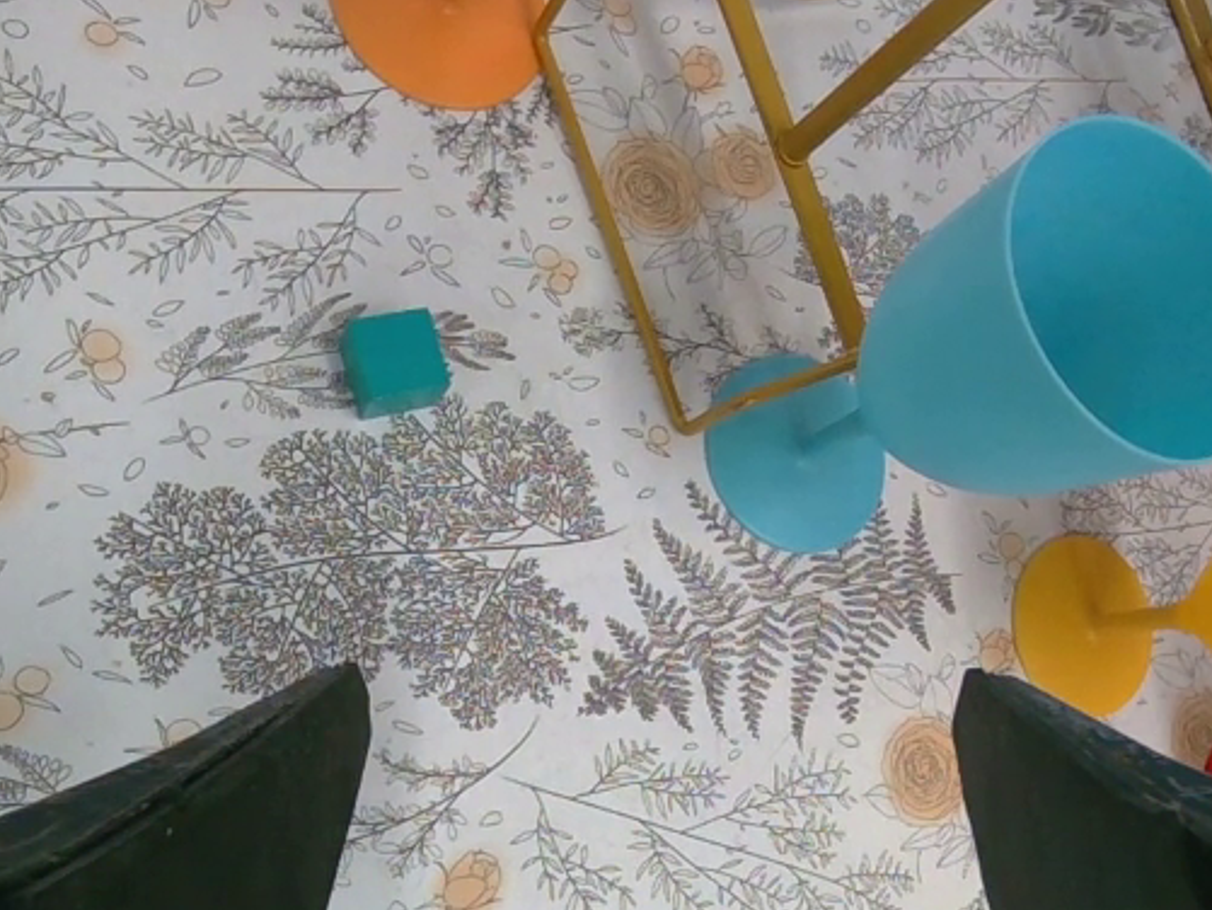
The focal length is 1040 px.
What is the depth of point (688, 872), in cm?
34.8
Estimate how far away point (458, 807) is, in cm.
32.2
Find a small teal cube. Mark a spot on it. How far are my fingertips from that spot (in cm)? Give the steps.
Where the fingertips would meet: at (662, 699), depth ≈ 14.9 cm
Small teal cube: at (397, 373), depth ≈ 30.8 cm
Ahead = object depth − fingertip depth = 30.8 − 14.9 = 15.9 cm
Right of the fingertips ≈ -8.1 cm
Down from the fingertips ≈ -7.6 cm
Total distance = √(ahead² + right² + down²) = √(15.9² + (-8.1)² + (-7.6)²) = 19.4 cm
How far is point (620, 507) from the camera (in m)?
0.36
